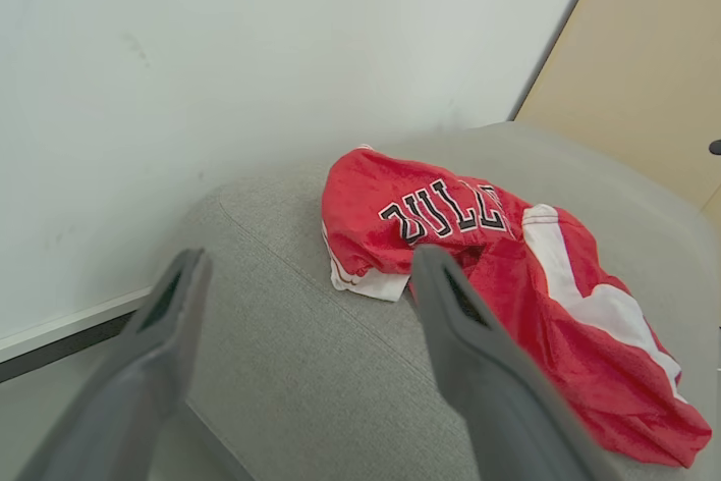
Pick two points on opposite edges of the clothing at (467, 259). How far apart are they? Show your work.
Actual span ~ 33.0 cm
Edge pixels: (328, 176), (678, 385)
Apparent span = sqrt((678 - 328)**2 + (385 - 176)**2) = 408 px
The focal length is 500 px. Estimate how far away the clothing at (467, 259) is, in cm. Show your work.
Depth = focal length * actual span / apparent span = 500 * 33.0 / 408 = 40.4 cm
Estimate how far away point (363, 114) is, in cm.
95.9
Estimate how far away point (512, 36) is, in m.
1.328
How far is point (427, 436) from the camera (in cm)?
39.1
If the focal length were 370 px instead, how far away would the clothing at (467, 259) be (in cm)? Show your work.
Depth = focal length * actual span / apparent span = 370 * 33.0 / 408 = 29.9 cm
